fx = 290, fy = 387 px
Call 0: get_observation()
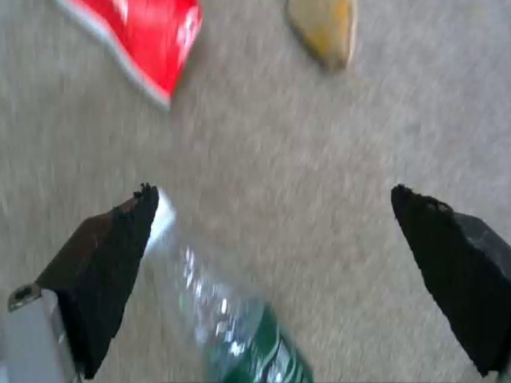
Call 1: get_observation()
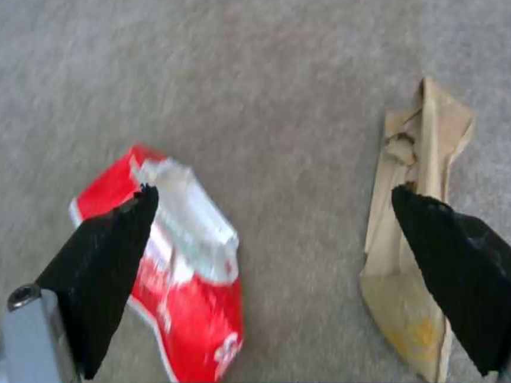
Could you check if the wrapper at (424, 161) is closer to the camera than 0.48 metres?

yes

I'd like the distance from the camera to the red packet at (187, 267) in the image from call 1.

0.198 metres

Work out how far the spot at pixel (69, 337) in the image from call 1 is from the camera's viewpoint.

0.070 metres

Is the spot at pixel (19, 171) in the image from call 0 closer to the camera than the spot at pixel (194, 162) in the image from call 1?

yes

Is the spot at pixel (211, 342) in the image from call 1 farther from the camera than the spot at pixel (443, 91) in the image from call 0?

no

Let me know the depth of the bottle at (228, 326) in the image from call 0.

0.179 metres

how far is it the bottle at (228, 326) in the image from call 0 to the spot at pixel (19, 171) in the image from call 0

0.150 metres

